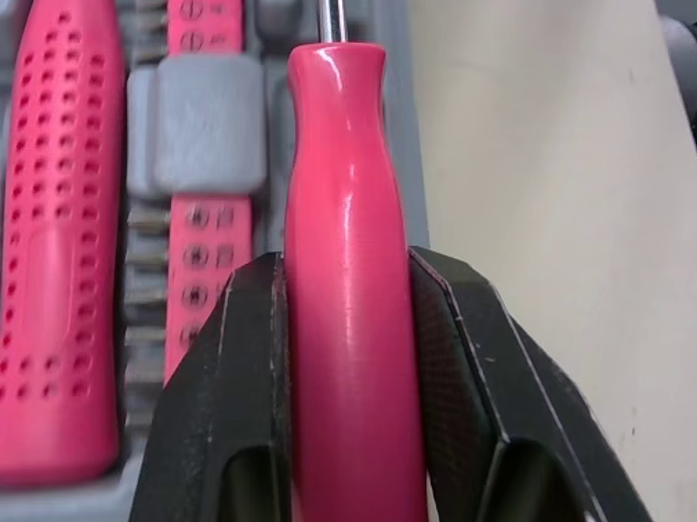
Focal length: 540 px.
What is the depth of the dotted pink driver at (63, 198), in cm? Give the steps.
Real size ~ 2.1 cm
Opposite edges: (5, 193), (120, 204)
Size in the image = sqrt((120 - 5)**2 + (204 - 193)**2) = 116 px
Distance = focal length * real size / size in the image = 540 * 2.1 / 116 = 9.8 cm
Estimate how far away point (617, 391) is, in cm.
11.8
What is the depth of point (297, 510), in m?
0.076
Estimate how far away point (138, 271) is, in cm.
10.7
